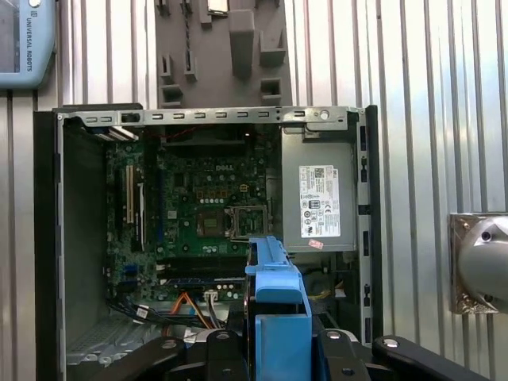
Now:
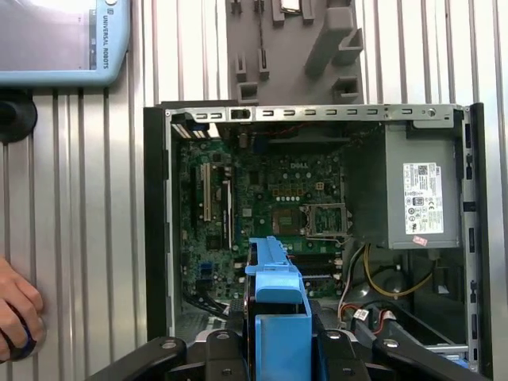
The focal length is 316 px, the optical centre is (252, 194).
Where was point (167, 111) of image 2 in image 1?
[59, 115]
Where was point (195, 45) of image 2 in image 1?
[125, 47]
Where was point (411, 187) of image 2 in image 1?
[307, 190]
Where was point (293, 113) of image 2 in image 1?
[182, 116]
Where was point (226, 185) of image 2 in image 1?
[139, 187]
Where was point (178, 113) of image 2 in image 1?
[70, 117]
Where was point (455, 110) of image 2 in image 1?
[349, 112]
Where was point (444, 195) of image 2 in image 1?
[341, 198]
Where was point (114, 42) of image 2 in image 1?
[38, 45]
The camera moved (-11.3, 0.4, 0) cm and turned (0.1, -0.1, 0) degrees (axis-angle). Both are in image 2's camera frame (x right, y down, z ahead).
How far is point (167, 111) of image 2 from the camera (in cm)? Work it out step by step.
In image 1: (59, 115)
Lens distortion: small
With the camera's turn undone = (59, 115) rotated by (-0.1, 0.1, 0) degrees = (60, 116)
Shift in x = 60 - 167 = -107 px
Pixels from centre = 60 - 252 = -192 px
Depth = (focal length × move right - pixels from centre × move ahead) / shift = (316 × (-11.3) - (-192) × 0) / (-107) = (-3570.8 - 0) / (-107) = -3570.8 / (-107) = 33.4 cm
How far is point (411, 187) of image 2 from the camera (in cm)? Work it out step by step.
In image 1: (307, 190)
Lens distortion: small
With the camera's turn undone = (307, 190) rotated by (-0.1, 0.1, 0) degrees = (308, 191)
Shift in x = 308 - 411 = -103 px
Pixels from centre = 308 - 252 = 56 px
Depth = (focal length × move right - pixels from centre × move ahead) / shift = (316 × (-11.3) - 56 × 0) / (-103) = (-3570.8 - 0) / (-103) = -3570.8 / (-103) = 34.7 cm
